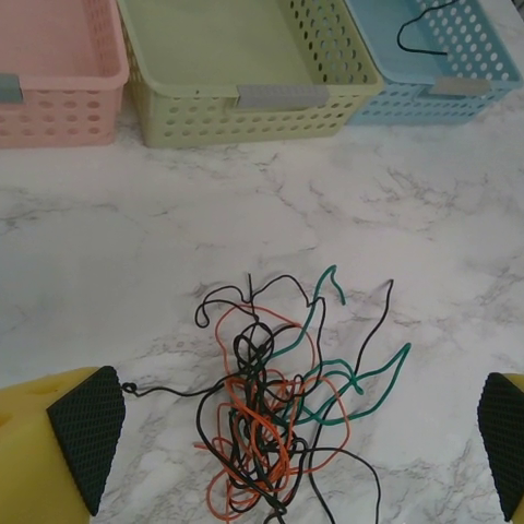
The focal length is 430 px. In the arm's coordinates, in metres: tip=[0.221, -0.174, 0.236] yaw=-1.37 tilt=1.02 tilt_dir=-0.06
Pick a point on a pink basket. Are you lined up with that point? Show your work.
Pink basket: at (62, 46)
Spot straight below the gripper: (174, 440)
Error right in the picture ~ -0.139 m
Error up in the picture ~ 0.307 m
Picture right, in the arm's axes = (cos(yaw), sin(yaw)) = (cos(-1.37), sin(-1.37)) = (0.199, -0.980)
Picture up, in the arm's axes = (-sin(yaw), cos(yaw)) = (0.980, 0.199)
Move = error right * picture right + error up * picture up = -0.139 * (0.199, -0.980) + 0.307 * (0.980, 0.199) = (0.273, 0.197) m
New position = tip + move = (0.221, -0.174) + (0.273, 0.197) = (0.494, 0.023) m
Distance to move = sqrt(0.273**2 + 0.197**2) = 0.337 m
Lined up (within 0.02 m)? 0.337 >= 0.02, so no
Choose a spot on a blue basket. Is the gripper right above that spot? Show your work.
Blue basket: at (431, 90)
Spot straight below the gripper: (174, 440)
Error right in the picture ~ 0.190 m
Error up in the picture ~ 0.315 m
Picture right, in the arm's axes = (cos(yaw), sin(yaw)) = (cos(-1.37), sin(-1.37)) = (0.199, -0.980)
Picture up, in the arm's axes = (-sin(yaw), cos(yaw)) = (0.980, 0.199)
Move = error right * picture right + error up * picture up = 0.190 * (0.199, -0.980) + 0.315 * (0.980, 0.199) = (0.347, -0.124) m
New position = tip + move = (0.221, -0.174) + (0.347, -0.124) = (0.568, -0.298) m
Distance to move = sqrt(0.347**2 + (-0.124)**2) = 0.368 m
Lined up (within 0.02 m)? 0.368 >= 0.02, so no
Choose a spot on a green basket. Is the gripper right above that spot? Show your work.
Green basket: at (227, 71)
Spot straight below the gripper: (174, 440)
Error right in the picture ~ 0.003 m
Error up in the picture ~ 0.337 m
Picture right, in the arm's axes = (cos(yaw), sin(yaw)) = (cos(-1.37), sin(-1.37)) = (0.199, -0.980)
Picture up, in the arm's axes = (-sin(yaw), cos(yaw)) = (0.980, 0.199)
Move = error right * picture right + error up * picture up = 0.003 * (0.199, -0.980) + 0.337 * (0.980, 0.199) = (0.331, 0.064) m
New position = tip + move = (0.221, -0.174) + (0.331, 0.064) = (0.552, -0.110) m
Distance to move = sqrt(0.331**2 + 0.064**2) = 0.337 m
Lined up (within 0.02 m)? 0.337 >= 0.02, so no
